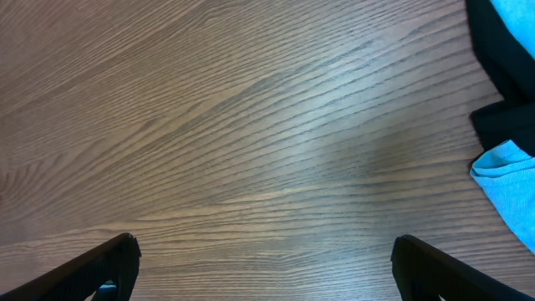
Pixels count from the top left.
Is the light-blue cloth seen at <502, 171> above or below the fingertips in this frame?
In the frame, the light-blue cloth seen at <502, 171> is above the fingertips.
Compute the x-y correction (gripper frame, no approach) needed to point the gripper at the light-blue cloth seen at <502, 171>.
It's 18.1 cm to the right and 3.0 cm down.
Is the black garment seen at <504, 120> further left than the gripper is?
No.
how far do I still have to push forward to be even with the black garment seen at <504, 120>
Approximately 12.0 cm.
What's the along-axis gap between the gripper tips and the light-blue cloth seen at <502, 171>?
10.9 cm or so.
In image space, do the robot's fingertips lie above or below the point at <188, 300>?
The robot's fingertips appear above the point at <188, 300> in the photo.
